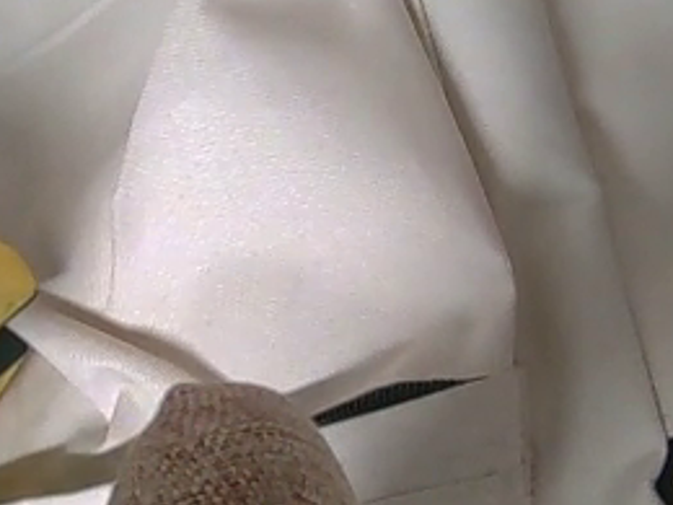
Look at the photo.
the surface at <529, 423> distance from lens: 220 millimetres
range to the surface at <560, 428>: 219 millimetres
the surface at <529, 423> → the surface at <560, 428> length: 6 millimetres
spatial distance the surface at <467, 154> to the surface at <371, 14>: 44 millimetres
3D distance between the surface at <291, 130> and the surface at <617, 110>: 74 millimetres
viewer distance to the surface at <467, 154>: 235 millimetres
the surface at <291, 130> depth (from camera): 247 millimetres
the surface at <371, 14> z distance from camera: 250 millimetres
